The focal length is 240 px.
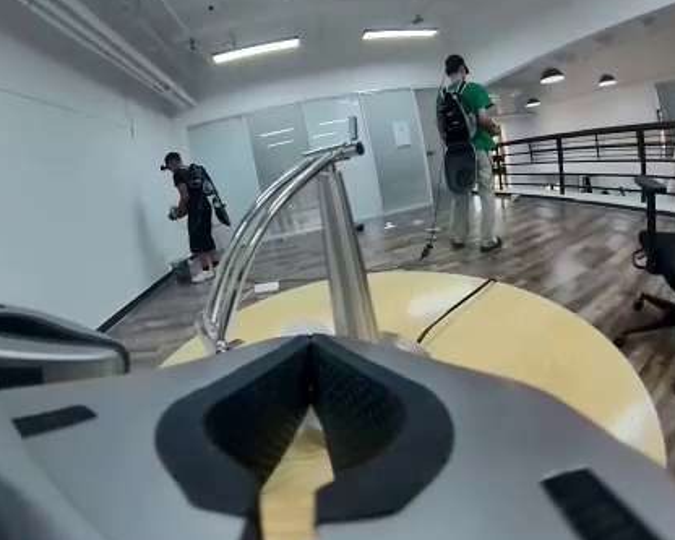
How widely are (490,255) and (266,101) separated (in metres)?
4.190

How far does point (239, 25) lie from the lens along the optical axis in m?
2.233

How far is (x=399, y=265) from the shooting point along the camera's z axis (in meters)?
2.357

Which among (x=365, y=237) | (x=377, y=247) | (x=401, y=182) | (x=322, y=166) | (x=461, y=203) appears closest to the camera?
(x=322, y=166)

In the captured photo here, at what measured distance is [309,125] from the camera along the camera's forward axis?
12.596 feet

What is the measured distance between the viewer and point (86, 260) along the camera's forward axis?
1638 mm

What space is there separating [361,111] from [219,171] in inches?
113.16

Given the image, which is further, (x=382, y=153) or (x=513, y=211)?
(x=382, y=153)

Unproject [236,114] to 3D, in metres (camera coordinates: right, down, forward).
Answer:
(-1.809, -2.757, 3.557)

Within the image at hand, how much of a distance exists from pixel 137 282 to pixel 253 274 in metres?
1.426

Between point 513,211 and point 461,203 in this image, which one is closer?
point 461,203

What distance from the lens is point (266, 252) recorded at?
3.588m

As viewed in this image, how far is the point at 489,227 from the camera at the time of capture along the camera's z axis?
214.1cm

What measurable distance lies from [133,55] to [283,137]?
270.0cm

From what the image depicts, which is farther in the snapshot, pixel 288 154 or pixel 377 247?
pixel 288 154

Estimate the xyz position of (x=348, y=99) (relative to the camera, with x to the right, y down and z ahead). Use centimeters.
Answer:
(26.4, -307.6, 377.9)

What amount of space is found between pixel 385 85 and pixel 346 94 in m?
0.812

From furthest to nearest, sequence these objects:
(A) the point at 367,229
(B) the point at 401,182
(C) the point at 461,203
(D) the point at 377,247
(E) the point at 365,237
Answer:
(B) the point at 401,182
(A) the point at 367,229
(E) the point at 365,237
(D) the point at 377,247
(C) the point at 461,203

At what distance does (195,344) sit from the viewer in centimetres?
37.6

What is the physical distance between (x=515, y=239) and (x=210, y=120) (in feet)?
16.297

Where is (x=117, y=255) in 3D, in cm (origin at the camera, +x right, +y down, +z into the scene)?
(-237.8, -4.1, 207.8)

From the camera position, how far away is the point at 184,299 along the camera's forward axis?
7.878 feet

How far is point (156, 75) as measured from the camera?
2016mm
